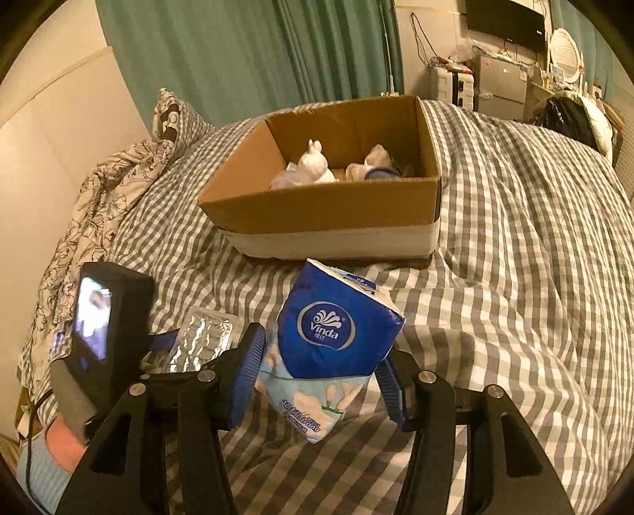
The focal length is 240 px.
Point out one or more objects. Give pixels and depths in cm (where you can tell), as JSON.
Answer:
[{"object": "open cardboard box", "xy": [329, 210], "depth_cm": 17.6}, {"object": "crumpled floral blanket", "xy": [102, 197]}, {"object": "blue Vinda tissue pack", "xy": [337, 337], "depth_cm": 9.2}, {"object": "dark bag", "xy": [571, 119]}]

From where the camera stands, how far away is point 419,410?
0.202ft

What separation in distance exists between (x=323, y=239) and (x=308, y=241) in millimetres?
15

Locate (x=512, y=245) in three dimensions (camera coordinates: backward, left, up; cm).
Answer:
(-19.4, -20.9, 2.1)

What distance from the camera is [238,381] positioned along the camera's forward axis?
72 millimetres

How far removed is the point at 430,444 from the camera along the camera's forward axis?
4.5cm

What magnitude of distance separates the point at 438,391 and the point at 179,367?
0.702 ft

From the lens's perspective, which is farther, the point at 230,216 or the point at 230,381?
the point at 230,216

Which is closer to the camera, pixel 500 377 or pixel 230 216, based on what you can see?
pixel 500 377

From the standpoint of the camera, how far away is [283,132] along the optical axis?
317 millimetres

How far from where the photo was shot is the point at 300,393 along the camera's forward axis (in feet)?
0.30

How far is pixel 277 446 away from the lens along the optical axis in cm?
14.5

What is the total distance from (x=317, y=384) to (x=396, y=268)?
0.456 ft

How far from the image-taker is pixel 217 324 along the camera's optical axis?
0.699 ft

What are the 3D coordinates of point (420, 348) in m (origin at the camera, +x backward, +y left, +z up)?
(-0.148, -0.072, -0.057)

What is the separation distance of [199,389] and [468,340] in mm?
153

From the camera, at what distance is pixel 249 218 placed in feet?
0.66

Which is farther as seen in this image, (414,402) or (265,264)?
(265,264)
